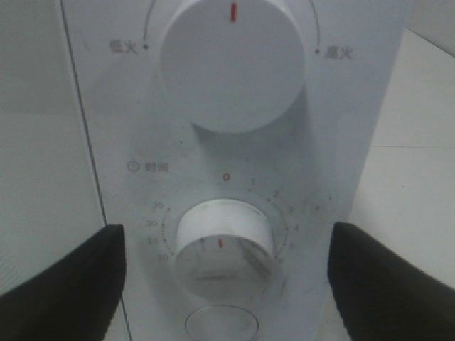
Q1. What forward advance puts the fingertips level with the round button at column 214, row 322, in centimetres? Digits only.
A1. 3.1

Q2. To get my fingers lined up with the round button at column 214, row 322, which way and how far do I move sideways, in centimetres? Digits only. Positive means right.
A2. -0.6

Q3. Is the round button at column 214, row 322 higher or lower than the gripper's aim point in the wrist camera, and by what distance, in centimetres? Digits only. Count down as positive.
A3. 6.4

